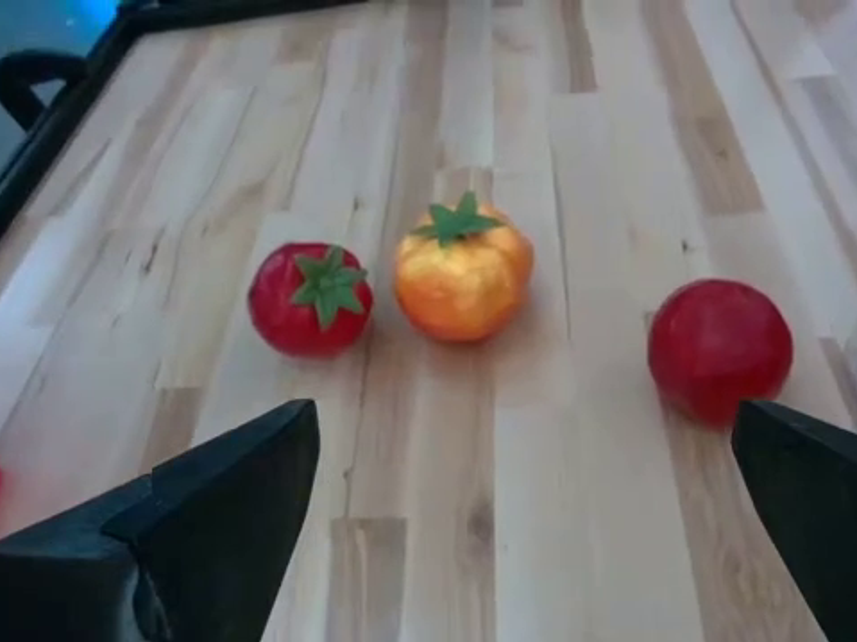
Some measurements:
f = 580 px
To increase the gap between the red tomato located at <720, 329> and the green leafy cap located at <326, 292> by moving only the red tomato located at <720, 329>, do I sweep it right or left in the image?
right
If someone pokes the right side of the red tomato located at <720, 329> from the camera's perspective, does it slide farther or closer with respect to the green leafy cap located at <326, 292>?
closer
